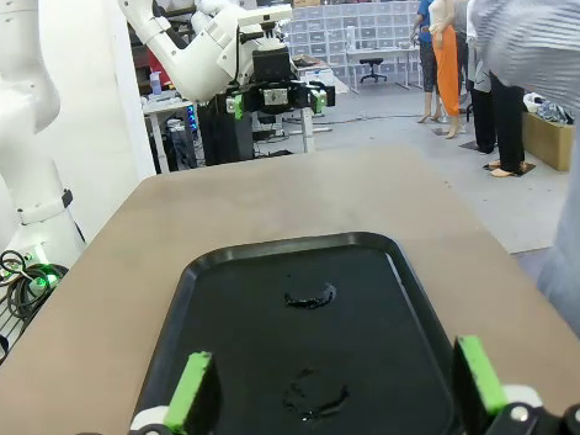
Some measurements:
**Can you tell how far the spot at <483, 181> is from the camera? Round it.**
10 feet

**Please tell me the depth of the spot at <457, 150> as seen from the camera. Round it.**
13 feet

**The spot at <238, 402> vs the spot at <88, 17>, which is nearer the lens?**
the spot at <238, 402>

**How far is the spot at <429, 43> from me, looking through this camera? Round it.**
15 feet

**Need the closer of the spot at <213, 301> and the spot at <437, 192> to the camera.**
the spot at <213, 301>

